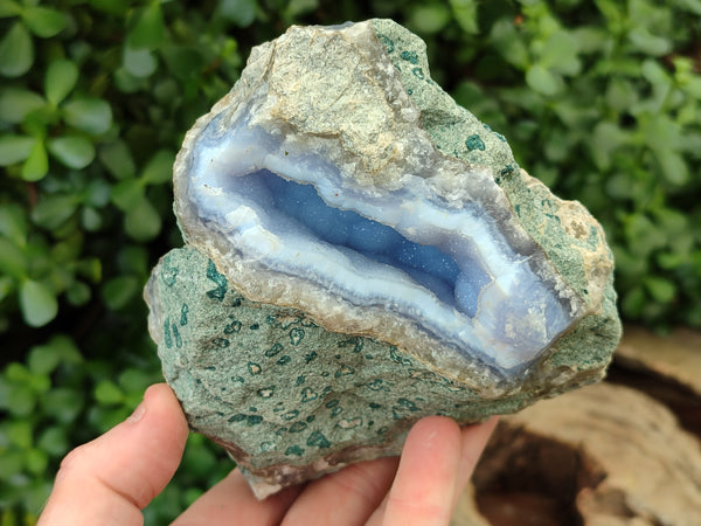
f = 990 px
Input: What's the 3D distance the geode specimen near [363, 262] to the speckled green stone near [360, 378]? [cm]
Output: 4.6
Input: Can the hand, opened 6 cm, get around the speckled green stone near [360, 378]? Answer yes or no.
Output: no
Input: will need to grip the geode specimen near [363, 262], how wide is it
[cm]
Output: 12.9
Input: Report the depth value at the speckled green stone near [360, 378]. [cm]
Output: 30.9
